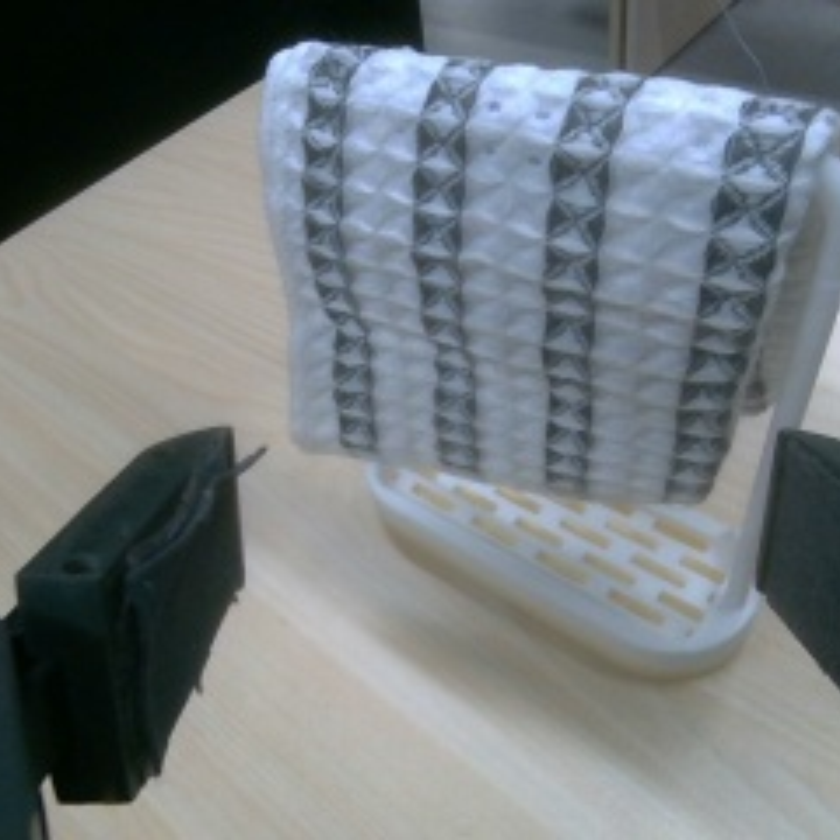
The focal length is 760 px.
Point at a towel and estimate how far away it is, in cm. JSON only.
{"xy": [540, 218], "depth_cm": 17.2}
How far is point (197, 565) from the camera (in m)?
0.080
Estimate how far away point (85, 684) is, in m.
0.066
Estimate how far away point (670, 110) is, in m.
0.151
